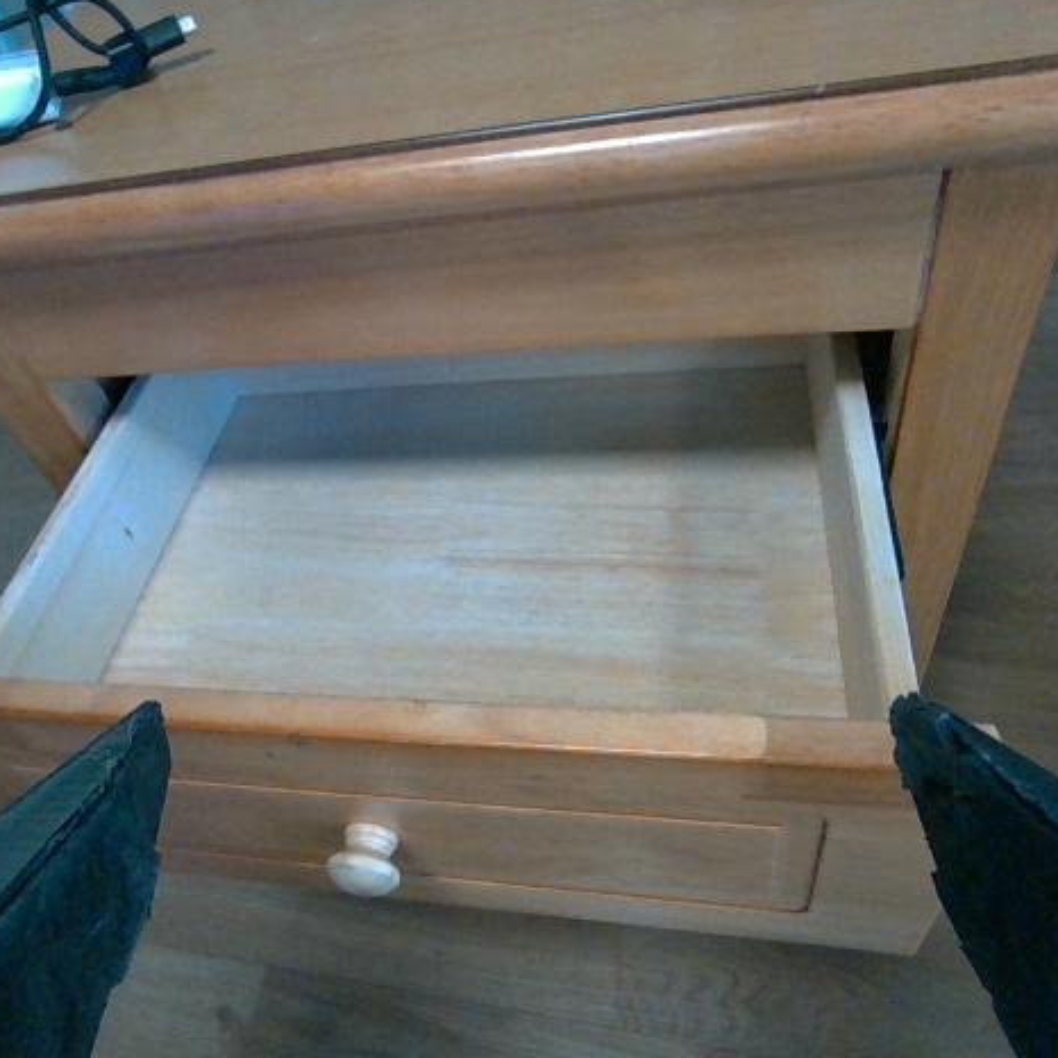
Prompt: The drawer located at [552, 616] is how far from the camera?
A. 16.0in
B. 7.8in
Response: A

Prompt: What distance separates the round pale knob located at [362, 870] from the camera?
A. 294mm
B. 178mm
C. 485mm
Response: A

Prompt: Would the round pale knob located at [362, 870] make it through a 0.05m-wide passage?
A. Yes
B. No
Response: A

